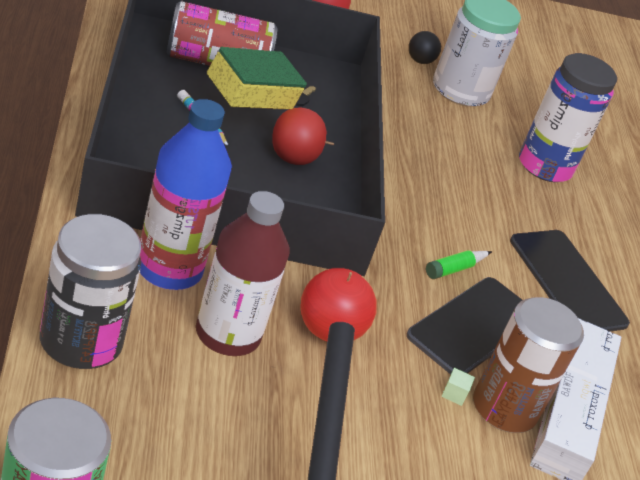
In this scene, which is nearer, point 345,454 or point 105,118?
point 345,454

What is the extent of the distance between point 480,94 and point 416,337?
17.81 inches

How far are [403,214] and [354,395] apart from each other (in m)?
0.289

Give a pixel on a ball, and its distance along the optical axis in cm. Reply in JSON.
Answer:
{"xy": [424, 47], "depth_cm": 159.7}

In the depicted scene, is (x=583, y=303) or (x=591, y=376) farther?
(x=583, y=303)

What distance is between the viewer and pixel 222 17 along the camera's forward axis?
1456 millimetres

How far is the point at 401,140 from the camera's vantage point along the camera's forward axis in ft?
4.868

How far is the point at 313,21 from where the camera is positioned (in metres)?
1.541

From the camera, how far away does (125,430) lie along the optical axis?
105.5cm

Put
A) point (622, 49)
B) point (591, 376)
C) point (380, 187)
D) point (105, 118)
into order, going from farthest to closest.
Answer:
point (622, 49)
point (105, 118)
point (380, 187)
point (591, 376)

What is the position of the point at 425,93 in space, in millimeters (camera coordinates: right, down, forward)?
(134, -186, 1576)

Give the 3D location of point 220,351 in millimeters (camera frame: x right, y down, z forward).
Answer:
(-92, 103, 1147)

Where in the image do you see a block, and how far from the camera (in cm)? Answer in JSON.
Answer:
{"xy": [458, 387], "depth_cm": 116.7}

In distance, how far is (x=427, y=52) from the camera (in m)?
1.599

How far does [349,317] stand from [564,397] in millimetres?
215

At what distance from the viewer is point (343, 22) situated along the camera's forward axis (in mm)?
1541

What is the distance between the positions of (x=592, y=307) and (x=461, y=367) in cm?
20.2

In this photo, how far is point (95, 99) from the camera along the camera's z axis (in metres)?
1.391

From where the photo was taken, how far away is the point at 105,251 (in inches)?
40.50
